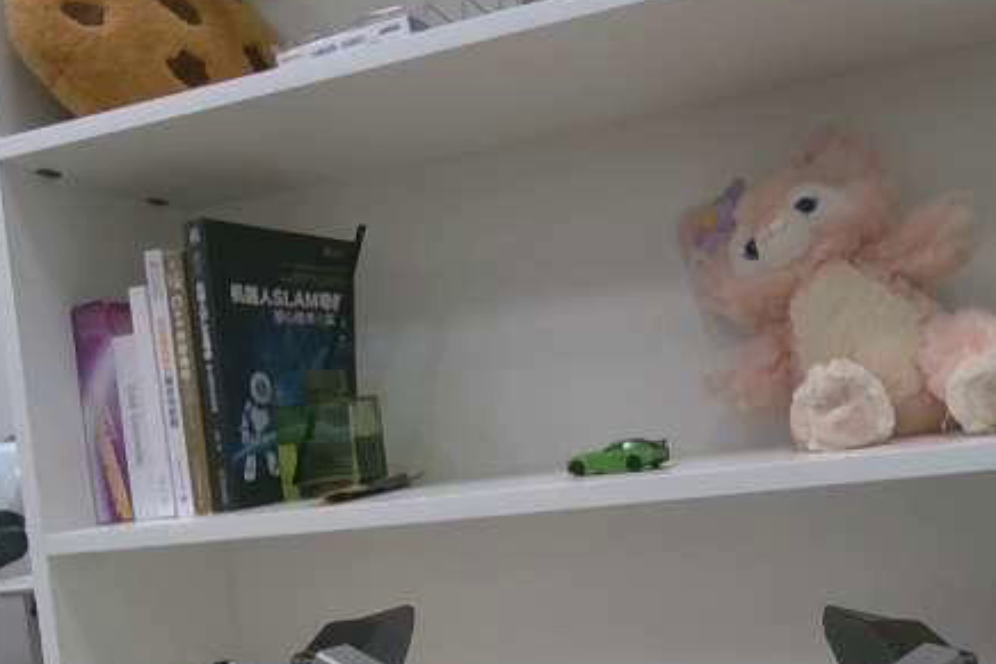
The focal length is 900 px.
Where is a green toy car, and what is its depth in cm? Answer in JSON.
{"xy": [617, 457], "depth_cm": 68.0}
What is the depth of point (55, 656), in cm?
77.6
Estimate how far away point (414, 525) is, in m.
0.942
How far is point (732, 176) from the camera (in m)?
0.834
